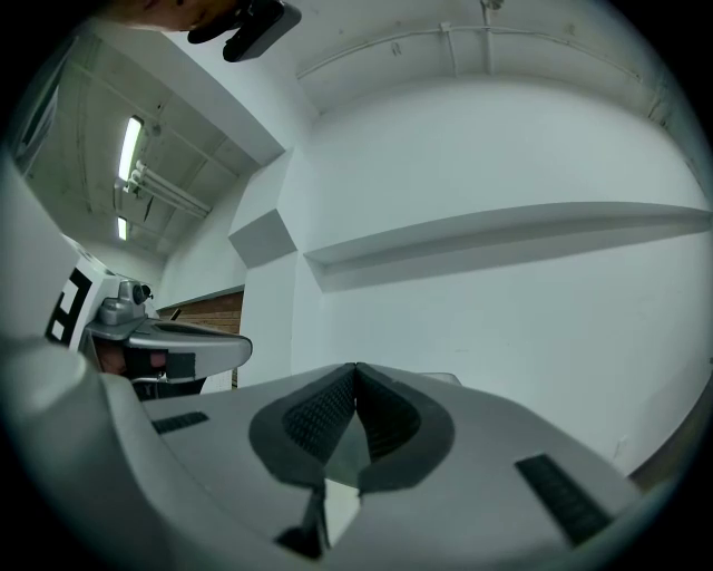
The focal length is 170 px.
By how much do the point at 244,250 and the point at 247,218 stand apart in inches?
6.68

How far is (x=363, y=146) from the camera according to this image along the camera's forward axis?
77.3 cm

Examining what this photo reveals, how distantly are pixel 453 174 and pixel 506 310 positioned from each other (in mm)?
537

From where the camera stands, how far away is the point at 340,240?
64.7 centimetres

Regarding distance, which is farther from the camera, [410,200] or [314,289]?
[314,289]

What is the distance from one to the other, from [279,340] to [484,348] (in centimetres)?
75.6

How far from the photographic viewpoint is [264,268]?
2.534 ft

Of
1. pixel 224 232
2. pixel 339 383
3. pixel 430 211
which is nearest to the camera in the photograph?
pixel 339 383

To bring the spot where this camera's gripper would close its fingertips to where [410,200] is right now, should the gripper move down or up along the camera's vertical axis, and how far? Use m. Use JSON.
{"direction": "up", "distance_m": 0.361}

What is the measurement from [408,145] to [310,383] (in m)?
0.954

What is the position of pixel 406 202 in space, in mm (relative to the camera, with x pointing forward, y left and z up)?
(572, -186, 300)

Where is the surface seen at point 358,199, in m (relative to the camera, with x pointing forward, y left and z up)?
(0.671, -0.011, 0.360)

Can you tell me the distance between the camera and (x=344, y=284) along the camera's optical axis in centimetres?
77.1

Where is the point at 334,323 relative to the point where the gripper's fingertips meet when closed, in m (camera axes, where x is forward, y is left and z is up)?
(0.632, 0.087, -0.127)

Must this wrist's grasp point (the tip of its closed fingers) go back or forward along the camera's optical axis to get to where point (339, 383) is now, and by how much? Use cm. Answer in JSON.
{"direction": "back", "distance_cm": 2.1}

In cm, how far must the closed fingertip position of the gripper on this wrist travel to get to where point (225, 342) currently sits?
9.8

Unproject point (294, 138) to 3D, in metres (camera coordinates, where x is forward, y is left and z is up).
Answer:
(0.869, 0.401, 0.953)

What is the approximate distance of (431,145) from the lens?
0.598m

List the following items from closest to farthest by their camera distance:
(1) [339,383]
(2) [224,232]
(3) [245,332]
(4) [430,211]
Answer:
(1) [339,383] < (4) [430,211] < (3) [245,332] < (2) [224,232]

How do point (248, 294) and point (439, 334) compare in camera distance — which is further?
point (248, 294)

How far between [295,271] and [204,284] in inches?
51.26

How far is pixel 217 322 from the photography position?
48.16 inches

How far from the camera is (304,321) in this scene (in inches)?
26.13

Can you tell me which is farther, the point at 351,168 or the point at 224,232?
the point at 224,232

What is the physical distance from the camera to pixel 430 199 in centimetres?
53.4

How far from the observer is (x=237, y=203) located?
4.574 ft

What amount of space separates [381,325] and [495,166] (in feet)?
2.547
